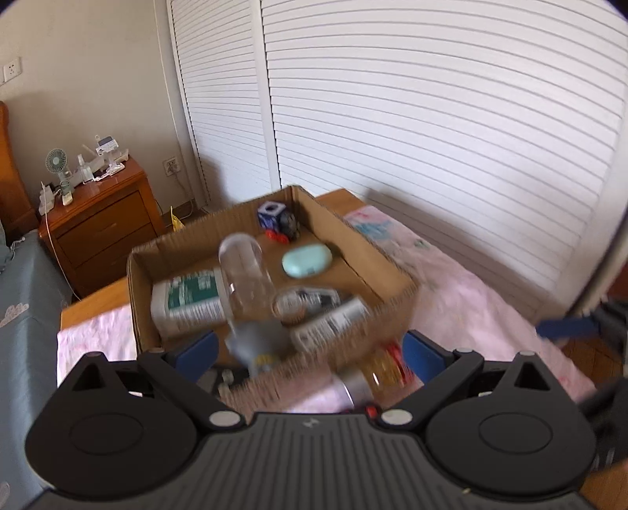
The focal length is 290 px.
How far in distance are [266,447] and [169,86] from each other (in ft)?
5.043

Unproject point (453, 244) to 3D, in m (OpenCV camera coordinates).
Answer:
(0.277, -0.038, 0.515)

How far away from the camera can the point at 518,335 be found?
275 millimetres

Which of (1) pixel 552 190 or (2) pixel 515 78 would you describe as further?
(1) pixel 552 190

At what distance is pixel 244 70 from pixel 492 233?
0.786 metres

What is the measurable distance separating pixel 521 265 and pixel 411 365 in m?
0.435

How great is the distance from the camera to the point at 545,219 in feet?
1.125

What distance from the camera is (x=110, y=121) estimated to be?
3.288 ft

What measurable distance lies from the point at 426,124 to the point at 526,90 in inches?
7.56

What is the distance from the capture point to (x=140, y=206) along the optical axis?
97.2 centimetres

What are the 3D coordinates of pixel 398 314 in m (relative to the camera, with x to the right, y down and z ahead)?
(0.081, 0.047, 0.255)

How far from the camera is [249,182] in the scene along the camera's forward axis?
1.080m

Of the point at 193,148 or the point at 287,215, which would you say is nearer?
the point at 287,215

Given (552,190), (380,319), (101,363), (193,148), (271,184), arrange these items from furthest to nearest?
(193,148)
(271,184)
(552,190)
(380,319)
(101,363)

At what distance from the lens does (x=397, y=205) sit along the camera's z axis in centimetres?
58.1

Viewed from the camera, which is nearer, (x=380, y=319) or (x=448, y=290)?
(x=380, y=319)

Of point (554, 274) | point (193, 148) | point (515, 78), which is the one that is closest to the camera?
point (515, 78)

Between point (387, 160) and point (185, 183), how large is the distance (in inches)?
50.30

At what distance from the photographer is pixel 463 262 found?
0.517 meters

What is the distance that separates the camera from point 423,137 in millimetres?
448

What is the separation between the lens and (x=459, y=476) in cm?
3.9

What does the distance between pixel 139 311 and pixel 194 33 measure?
1.114 m

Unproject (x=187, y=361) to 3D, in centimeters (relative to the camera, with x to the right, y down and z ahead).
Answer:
(-4.8, 3.9, 10.3)
